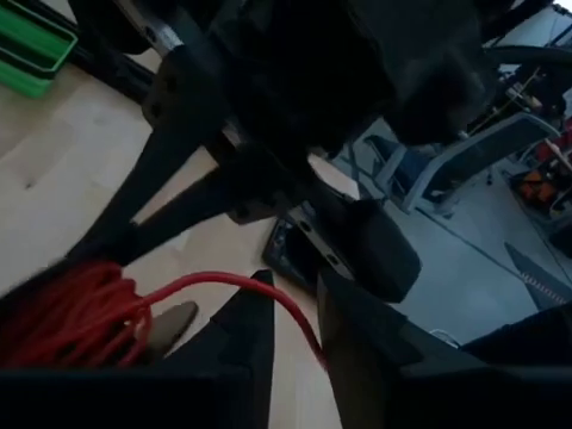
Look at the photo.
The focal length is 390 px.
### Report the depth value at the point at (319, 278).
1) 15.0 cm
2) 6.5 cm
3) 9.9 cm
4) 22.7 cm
3

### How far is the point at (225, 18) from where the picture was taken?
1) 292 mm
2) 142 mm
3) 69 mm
2

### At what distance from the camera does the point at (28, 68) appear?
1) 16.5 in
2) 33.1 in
1

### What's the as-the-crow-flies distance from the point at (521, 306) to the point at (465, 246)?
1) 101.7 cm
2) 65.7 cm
2

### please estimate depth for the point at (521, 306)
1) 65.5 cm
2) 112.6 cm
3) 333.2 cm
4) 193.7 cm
3

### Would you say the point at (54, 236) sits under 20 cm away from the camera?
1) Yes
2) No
2

